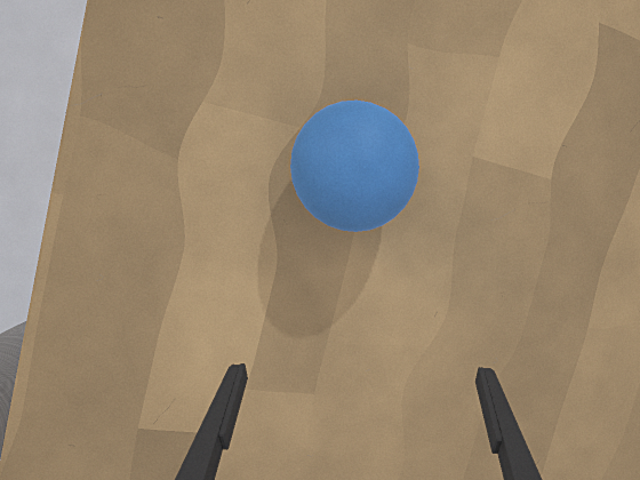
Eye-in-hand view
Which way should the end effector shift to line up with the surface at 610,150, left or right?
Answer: right
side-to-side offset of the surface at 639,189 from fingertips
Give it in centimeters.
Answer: right 15.4 cm
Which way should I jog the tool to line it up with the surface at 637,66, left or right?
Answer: right
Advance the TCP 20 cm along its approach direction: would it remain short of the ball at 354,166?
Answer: no
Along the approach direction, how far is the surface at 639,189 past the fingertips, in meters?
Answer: about 0.169 m
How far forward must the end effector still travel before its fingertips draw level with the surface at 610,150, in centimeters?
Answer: about 17.6 cm
